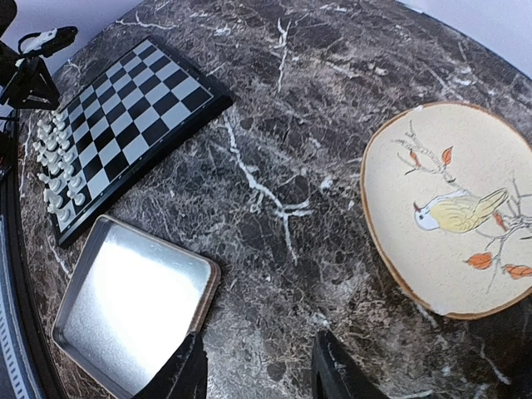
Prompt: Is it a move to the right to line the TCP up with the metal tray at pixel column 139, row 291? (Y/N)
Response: N.

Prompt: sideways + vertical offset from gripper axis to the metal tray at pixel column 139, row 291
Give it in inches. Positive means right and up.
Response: (-4.7, -4.2)

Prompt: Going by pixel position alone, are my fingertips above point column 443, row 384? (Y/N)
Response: Y.

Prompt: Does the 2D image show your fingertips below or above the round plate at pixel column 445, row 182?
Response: Below.

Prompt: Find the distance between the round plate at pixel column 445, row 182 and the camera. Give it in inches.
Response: 8.5

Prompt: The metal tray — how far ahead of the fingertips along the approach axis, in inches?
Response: 5.2

